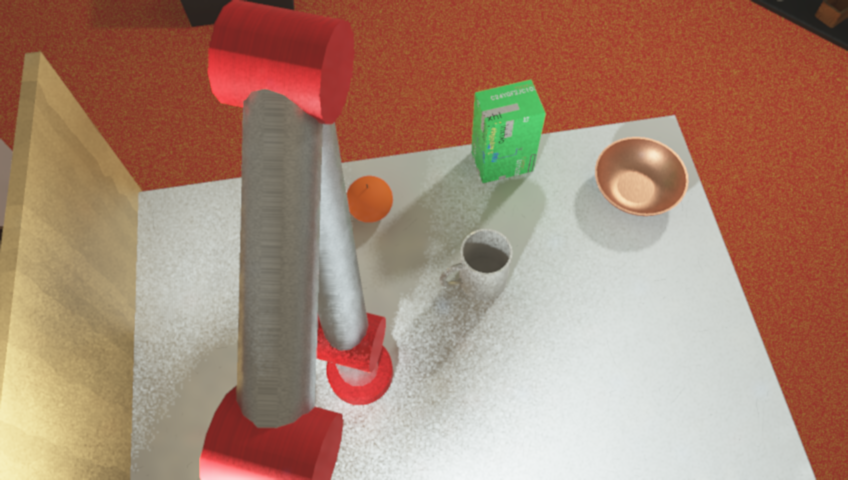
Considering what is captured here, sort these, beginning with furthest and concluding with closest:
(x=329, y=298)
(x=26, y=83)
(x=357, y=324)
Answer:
(x=26, y=83), (x=357, y=324), (x=329, y=298)

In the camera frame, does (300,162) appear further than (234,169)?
No

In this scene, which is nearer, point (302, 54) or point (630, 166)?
point (302, 54)

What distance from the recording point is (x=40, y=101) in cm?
92.2

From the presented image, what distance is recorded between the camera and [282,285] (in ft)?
1.638

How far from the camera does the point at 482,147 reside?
45.70 inches

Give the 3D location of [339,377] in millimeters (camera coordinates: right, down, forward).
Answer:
(-123, 201, 1051)

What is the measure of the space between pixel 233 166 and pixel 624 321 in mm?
1450

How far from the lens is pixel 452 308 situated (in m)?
1.133

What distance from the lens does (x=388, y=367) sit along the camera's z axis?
105.6 centimetres

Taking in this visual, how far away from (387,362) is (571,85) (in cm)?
151.9

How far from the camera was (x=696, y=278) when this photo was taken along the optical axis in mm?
1146

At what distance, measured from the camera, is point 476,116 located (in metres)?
1.148

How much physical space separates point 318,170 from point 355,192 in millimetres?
639

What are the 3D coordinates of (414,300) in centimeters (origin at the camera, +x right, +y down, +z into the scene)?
(-1.5, 9.6, 114.0)

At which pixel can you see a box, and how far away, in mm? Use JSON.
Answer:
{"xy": [506, 130], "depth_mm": 1109}

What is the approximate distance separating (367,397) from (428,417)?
0.096 m

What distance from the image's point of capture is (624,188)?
1219 mm
